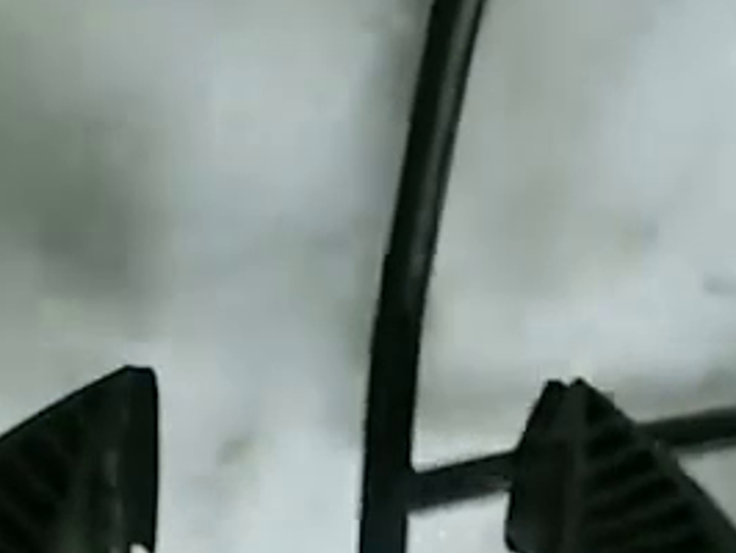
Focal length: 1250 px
1. i need the depth for the surface at (x=718, y=523)
Answer in mm.
111
2. Please report the distance between the lens and the surface at (x=153, y=269). Answer in mm.
142
3. Can you estimate how far the surface at (x=621, y=330) is from the surface at (x=718, y=523)? Answer in mm.
44
4. Kindly provide the distance between the surface at (x=153, y=269) and the surface at (x=568, y=194). Answer in mm.
48
5. How far away from the viewer does the surface at (x=568, y=194) sit? Answer in mm.
146
6. Q: distance between the surface at (x=629, y=380) and the surface at (x=222, y=388)? Answer in mm.
48
